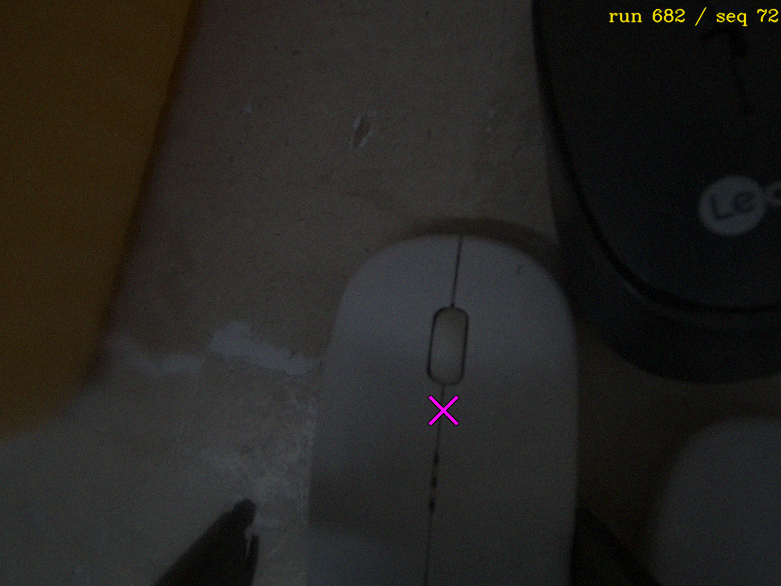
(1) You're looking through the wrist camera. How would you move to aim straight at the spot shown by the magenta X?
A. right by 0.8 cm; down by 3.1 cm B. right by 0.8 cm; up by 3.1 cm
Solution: B
